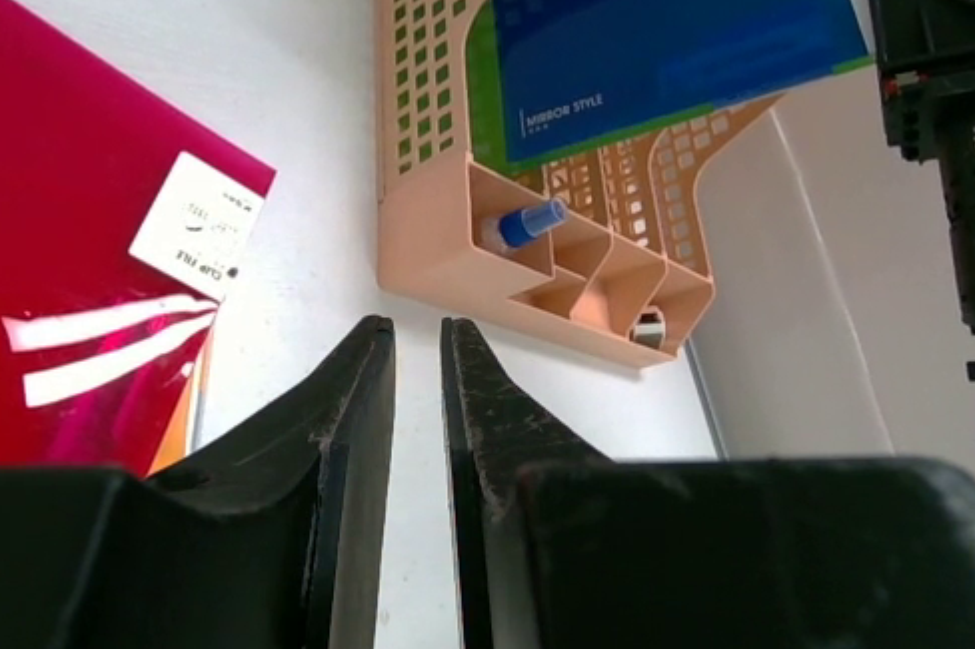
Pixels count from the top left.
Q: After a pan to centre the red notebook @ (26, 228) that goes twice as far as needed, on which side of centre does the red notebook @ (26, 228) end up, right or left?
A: right
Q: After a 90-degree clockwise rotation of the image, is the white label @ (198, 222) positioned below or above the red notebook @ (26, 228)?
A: below
